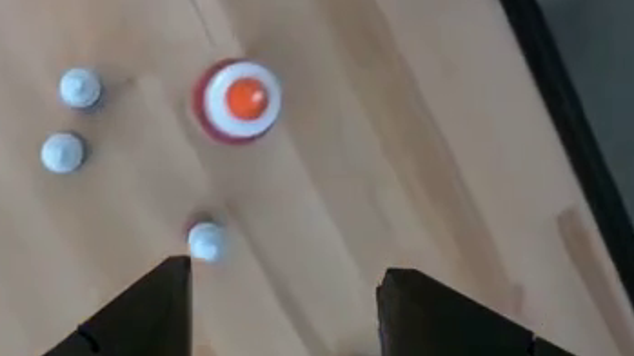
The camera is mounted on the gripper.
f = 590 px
If I drew a straight line from pixel <471, 246> to pixel <313, 171>, how long would it be?
(A) 57 millimeters (B) 104 millimeters
Answer: (B) 104 millimeters
Tell me the distance from the viewpoint to pixel <436, 233>.
(A) 344 millimeters (B) 217 millimeters
Answer: (A) 344 millimeters
the depth at pixel <118, 195>?
(A) 293 millimeters (B) 199 millimeters
Answer: (A) 293 millimeters
